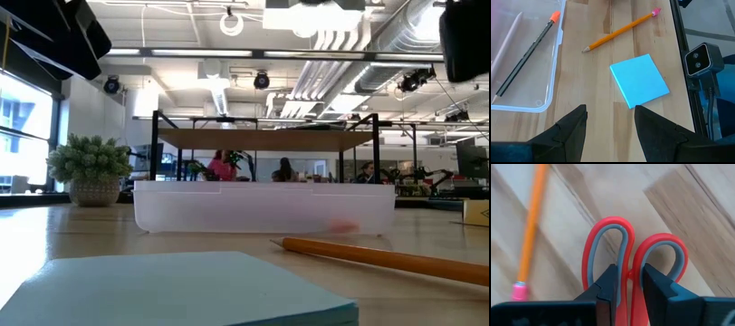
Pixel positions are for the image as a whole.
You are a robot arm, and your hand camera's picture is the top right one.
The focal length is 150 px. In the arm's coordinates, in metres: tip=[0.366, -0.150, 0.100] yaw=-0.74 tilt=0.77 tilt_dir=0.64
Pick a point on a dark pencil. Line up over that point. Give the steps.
Dark pencil: at (525, 54)
Spot straight below the gripper: (593, 131)
Offset right in the picture ~ -0.102 m
Offset up in the picture ~ 0.104 m
Picture right, in the arm's axes = (cos(yaw), sin(yaw)) = (cos(-0.74), sin(-0.74)) = (0.738, -0.674)
Picture up, in the arm's axes = (-sin(yaw), cos(yaw)) = (0.674, 0.738)
Move = offset right * picture right + offset up * picture up = -0.102 * (0.738, -0.674) + 0.104 * (0.674, 0.738) = (-0.005, 0.146) m
New position = tip + move = (0.366, -0.150) + (-0.005, 0.146) = (0.361, -0.004) m
Distance to move = sqrt((-0.005)**2 + 0.146**2) = 0.146 m
Lined up to begin with (within 0.02 m)? 0.146 >= 0.02, so no
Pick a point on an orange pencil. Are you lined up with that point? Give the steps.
Orange pencil: at (620, 30)
Spot straight below the gripper: (593, 131)
Offset right in the picture ~ 0.045 m
Offset up in the picture ~ 0.172 m
Picture right, in the arm's axes = (cos(yaw), sin(yaw)) = (cos(-0.74), sin(-0.74)) = (0.738, -0.674)
Picture up, in the arm's axes = (-sin(yaw), cos(yaw)) = (0.674, 0.738)
Move = offset right * picture right + offset up * picture up = 0.045 * (0.738, -0.674) + 0.172 * (0.674, 0.738) = (0.149, 0.097) m
New position = tip + move = (0.366, -0.150) + (0.149, 0.097) = (0.515, -0.053) m
Distance to move = sqrt(0.149**2 + 0.097**2) = 0.178 m
Lined up (within 0.02 m)? 0.178 >= 0.02, so no
